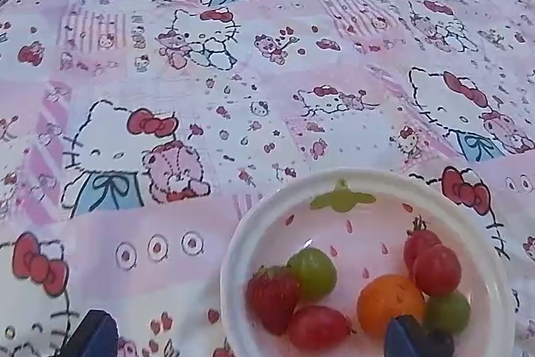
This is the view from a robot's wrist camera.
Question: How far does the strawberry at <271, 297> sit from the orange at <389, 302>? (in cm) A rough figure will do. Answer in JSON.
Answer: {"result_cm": 7}

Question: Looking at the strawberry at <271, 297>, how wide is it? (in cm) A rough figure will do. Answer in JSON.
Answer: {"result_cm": 3}

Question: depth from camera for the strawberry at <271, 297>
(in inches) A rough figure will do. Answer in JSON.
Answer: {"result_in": 9}

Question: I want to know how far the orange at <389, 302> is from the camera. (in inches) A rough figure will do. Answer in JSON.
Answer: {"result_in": 9}

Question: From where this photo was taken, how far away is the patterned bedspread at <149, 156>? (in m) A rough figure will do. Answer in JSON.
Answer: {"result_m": 0.29}

